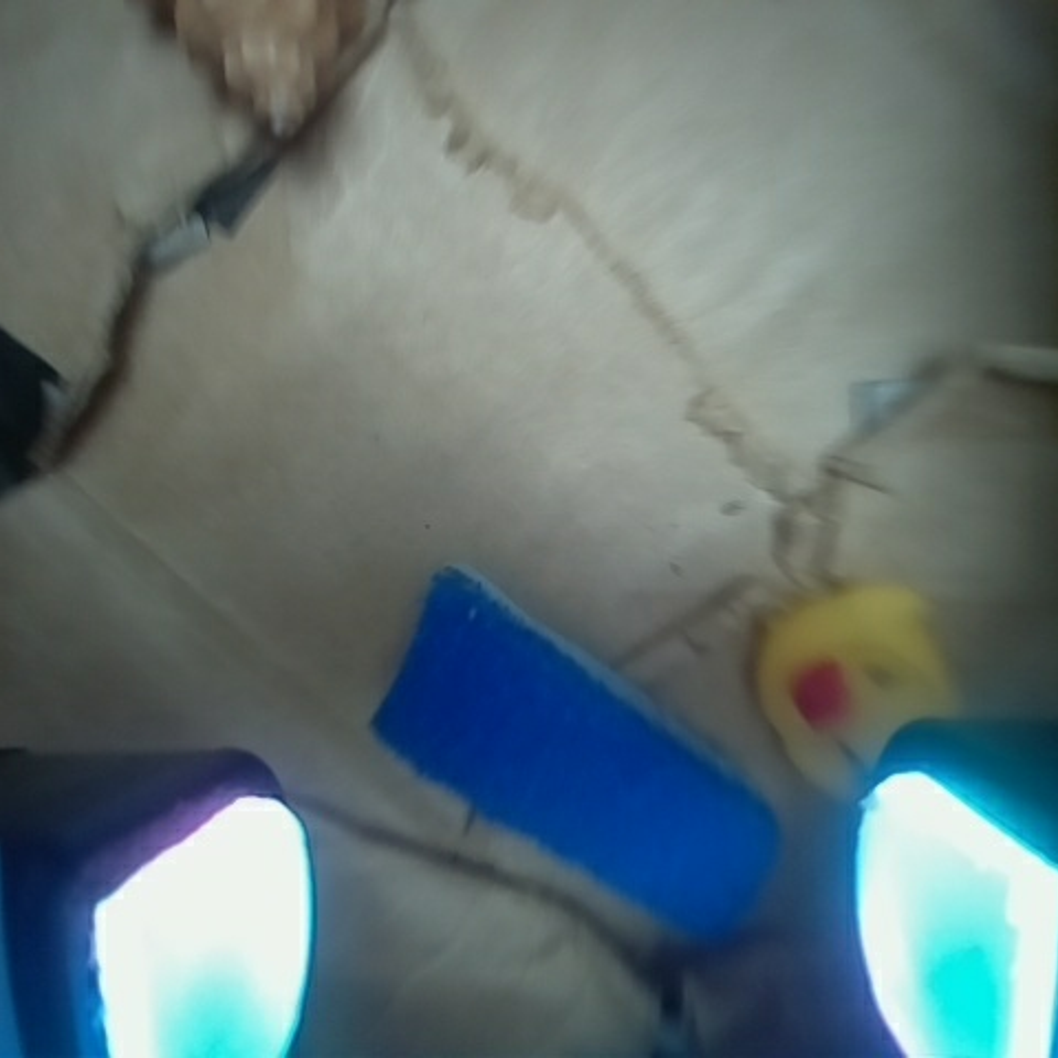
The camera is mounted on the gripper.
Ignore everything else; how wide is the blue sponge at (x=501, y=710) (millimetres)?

28 mm

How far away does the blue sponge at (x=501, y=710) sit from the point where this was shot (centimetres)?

Roughly 11.1 cm.

